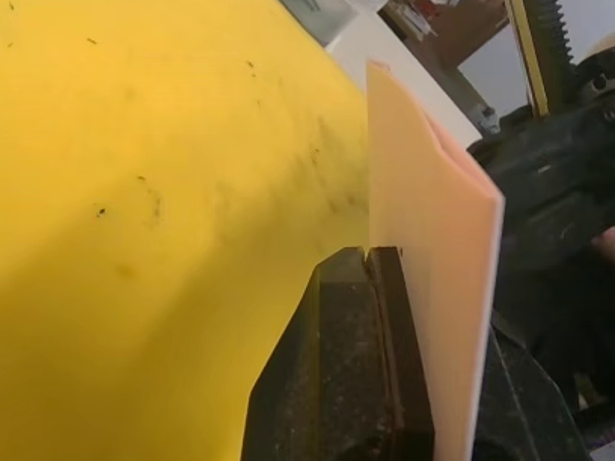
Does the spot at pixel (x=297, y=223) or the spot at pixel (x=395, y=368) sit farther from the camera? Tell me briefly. The spot at pixel (x=297, y=223).
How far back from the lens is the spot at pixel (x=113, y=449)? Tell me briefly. About 5.8 inches from the camera.
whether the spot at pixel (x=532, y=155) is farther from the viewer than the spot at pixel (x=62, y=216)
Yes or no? No
